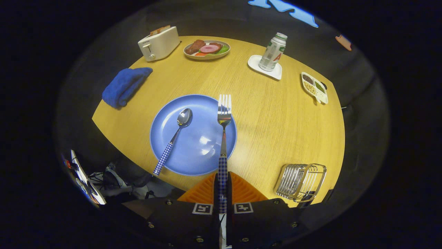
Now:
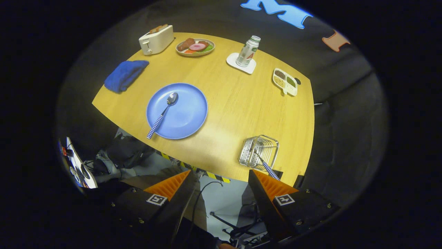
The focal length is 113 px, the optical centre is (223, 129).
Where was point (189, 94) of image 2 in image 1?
[207, 111]
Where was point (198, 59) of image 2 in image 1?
[213, 63]
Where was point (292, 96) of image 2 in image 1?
[324, 104]
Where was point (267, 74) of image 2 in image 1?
[295, 79]
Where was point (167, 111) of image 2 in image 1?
[178, 135]
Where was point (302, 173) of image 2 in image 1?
[332, 187]
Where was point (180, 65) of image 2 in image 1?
[191, 71]
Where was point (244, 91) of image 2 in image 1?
[277, 102]
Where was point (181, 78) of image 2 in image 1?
[195, 87]
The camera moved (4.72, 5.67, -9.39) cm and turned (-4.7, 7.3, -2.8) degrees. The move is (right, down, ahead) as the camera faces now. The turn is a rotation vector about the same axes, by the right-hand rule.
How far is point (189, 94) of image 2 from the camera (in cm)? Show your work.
Same point in image 1: (207, 111)
Lens distortion: too large to triangulate
Depth by eye ≈ 36.2 cm
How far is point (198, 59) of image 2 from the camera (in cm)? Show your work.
Same point in image 1: (213, 63)
Lens distortion: too large to triangulate
Depth by eye ≈ 41.7 cm
